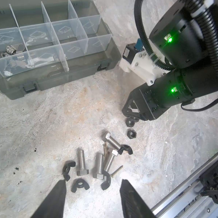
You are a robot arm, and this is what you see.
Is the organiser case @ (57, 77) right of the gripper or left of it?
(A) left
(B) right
A
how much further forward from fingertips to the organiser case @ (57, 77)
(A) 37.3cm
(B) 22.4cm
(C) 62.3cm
B
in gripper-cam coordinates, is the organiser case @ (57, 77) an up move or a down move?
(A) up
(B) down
A
